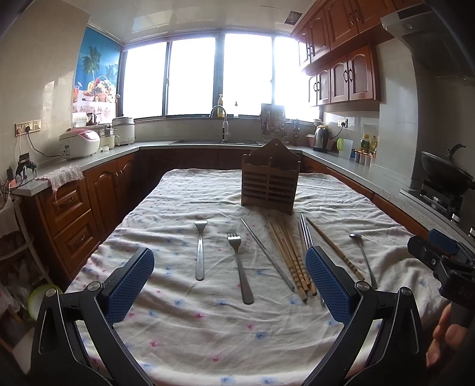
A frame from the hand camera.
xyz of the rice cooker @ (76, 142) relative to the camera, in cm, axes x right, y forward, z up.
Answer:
(-107.8, 92.9, 37.1)
